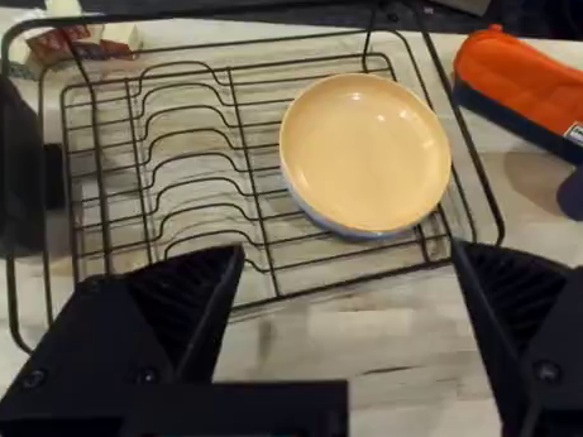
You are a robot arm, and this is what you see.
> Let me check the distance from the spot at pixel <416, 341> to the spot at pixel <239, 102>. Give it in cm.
32 cm
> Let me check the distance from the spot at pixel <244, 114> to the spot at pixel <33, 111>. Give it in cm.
20 cm
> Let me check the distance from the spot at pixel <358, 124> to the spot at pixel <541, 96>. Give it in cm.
21 cm
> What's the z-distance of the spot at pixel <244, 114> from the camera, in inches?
21 in
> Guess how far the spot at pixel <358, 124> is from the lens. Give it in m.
0.48 m
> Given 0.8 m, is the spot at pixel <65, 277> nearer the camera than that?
yes
